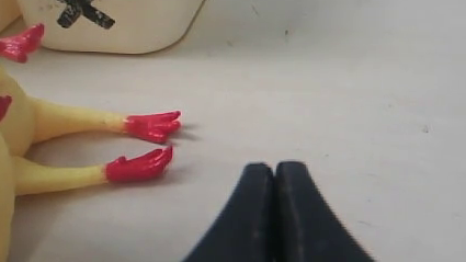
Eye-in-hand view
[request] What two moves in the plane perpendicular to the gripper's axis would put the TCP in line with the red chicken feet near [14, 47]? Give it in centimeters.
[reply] Move 15.3 cm left and 3.7 cm down.
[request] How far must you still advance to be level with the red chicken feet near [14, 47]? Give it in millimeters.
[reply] Around 210 mm forward.
